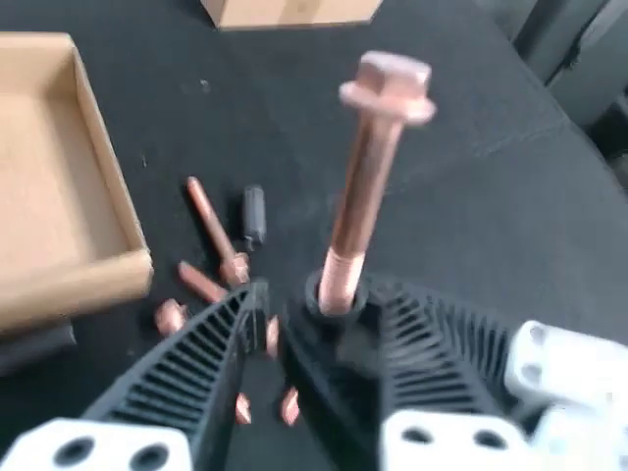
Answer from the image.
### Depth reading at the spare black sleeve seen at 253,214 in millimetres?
Looks like 299 millimetres.

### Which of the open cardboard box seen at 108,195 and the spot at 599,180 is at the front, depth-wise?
That would be the open cardboard box seen at 108,195.

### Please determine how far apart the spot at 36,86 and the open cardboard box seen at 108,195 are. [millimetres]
Around 83 millimetres.

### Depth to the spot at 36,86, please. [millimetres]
Its depth is about 280 millimetres.

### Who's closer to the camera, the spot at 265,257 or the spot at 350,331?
The spot at 350,331 is in front.

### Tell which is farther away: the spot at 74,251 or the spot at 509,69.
The spot at 509,69, it's more distant.

